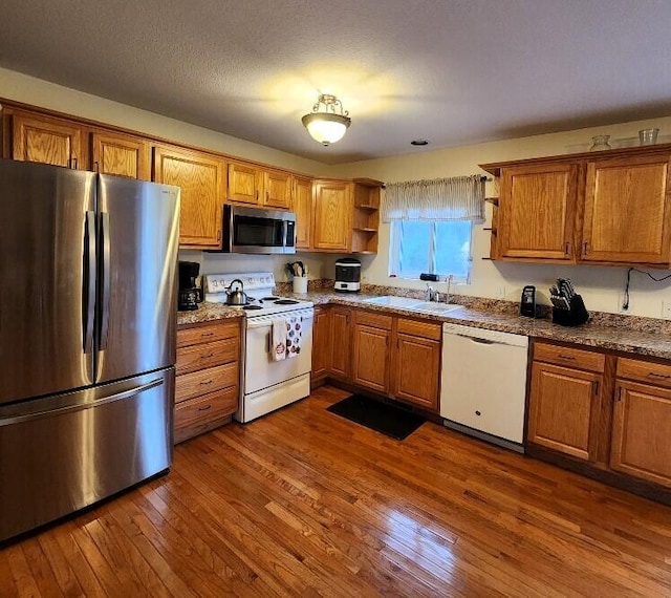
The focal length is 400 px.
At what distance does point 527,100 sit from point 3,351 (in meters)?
3.21

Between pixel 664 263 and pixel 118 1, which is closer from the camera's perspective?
pixel 118 1

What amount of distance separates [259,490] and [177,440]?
0.82 m

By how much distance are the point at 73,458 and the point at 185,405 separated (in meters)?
0.82

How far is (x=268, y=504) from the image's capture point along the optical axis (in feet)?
7.26

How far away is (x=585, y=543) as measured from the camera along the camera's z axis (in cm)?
201

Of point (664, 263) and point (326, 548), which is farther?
point (664, 263)

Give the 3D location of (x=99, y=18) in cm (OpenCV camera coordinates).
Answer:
(-107, -126, 181)

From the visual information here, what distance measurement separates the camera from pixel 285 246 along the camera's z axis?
3740 mm

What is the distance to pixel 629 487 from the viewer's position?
97.6 inches

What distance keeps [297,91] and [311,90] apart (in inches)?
4.1

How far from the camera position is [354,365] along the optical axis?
3.83 m

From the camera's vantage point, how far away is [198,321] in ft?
9.00

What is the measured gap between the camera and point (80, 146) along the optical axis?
2422 millimetres

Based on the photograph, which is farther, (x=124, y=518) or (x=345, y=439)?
(x=345, y=439)

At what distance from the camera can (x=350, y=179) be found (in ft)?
13.4

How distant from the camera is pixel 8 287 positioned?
1.77m

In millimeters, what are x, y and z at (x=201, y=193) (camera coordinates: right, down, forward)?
(-1035, -816, 3102)

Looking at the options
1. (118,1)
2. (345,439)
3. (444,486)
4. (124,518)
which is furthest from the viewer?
(345,439)

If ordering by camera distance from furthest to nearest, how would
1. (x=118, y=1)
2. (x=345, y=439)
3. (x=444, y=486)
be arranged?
(x=345, y=439)
(x=444, y=486)
(x=118, y=1)

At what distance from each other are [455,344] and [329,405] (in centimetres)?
126

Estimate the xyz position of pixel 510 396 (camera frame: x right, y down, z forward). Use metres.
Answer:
(1.25, 0.69, 2.86)

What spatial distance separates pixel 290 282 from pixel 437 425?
6.81ft
